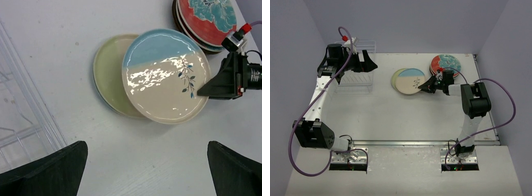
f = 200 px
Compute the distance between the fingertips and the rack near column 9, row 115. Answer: About 33.3 centimeters.
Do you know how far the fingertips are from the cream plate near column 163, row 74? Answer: The cream plate near column 163, row 74 is 31.8 centimeters away.
